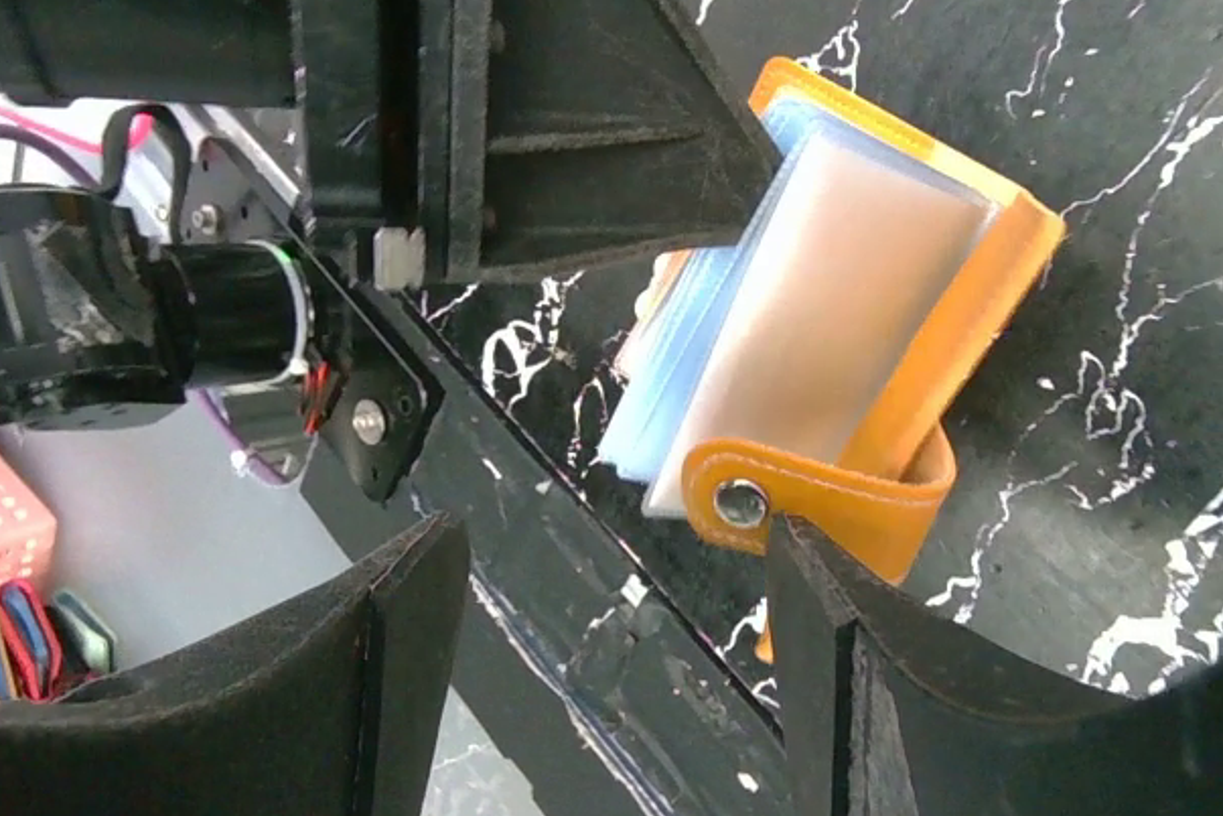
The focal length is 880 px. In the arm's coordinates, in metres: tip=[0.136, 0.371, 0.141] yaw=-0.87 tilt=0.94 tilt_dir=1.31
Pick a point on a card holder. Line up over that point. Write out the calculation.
Card holder: at (867, 496)
Going straight down, the gripper lands at: (730, 494)
Offset right in the picture: about 0.021 m
Offset up in the picture: about -0.001 m
Picture right, in the arm's axes = (cos(yaw), sin(yaw)) = (cos(-0.87), sin(-0.87)) = (0.645, -0.764)
Picture up, in the arm's axes = (-sin(yaw), cos(yaw)) = (0.764, 0.645)
Move = offset right * picture right + offset up * picture up = 0.021 * (0.645, -0.764) + (-0.001) * (0.764, 0.645) = (0.013, -0.017) m
New position = tip + move = (0.136, 0.371) + (0.013, -0.017) = (0.149, 0.354) m
Length of the move = sqrt(0.013^2 + (-0.017)^2) = 0.021 m
Lined up to begin with (within 0.02 m)? 0.021 >= 0.02, so no
